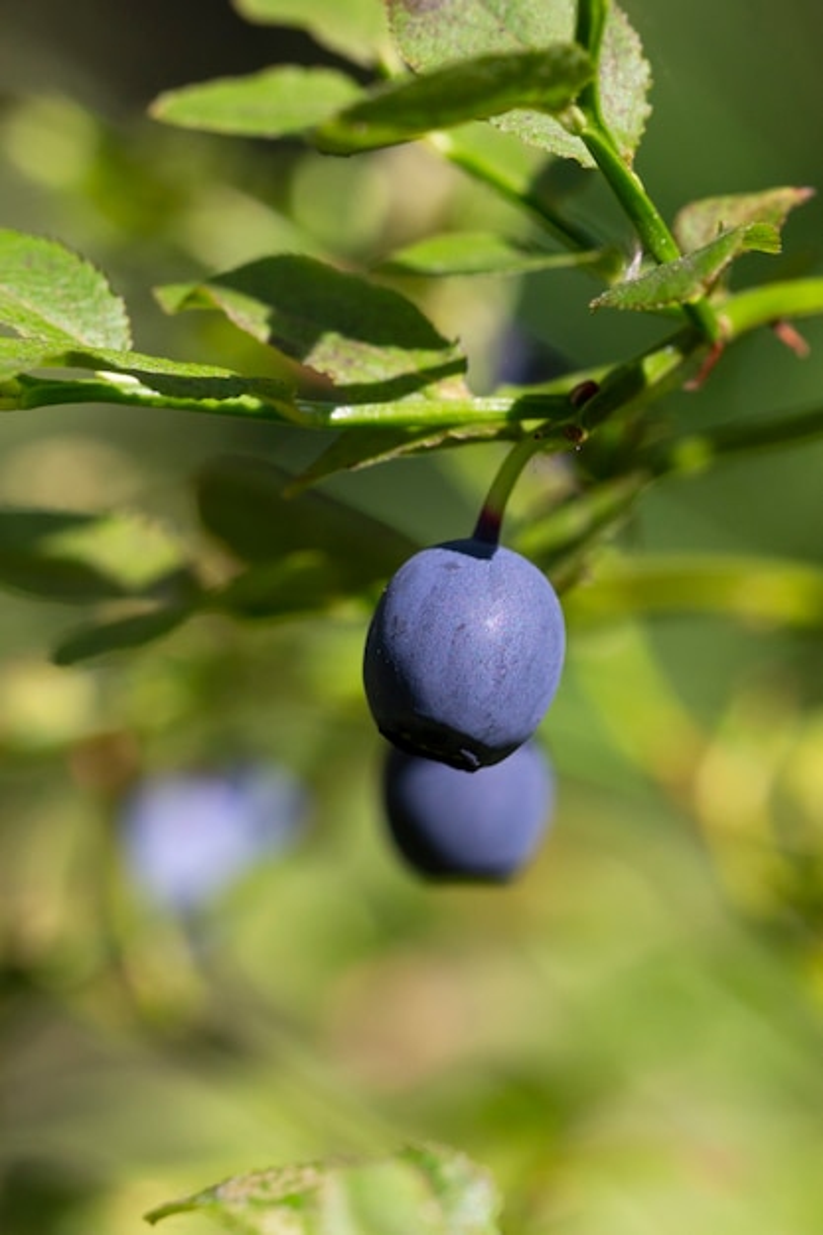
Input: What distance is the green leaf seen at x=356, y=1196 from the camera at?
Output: Approximately 122 millimetres.
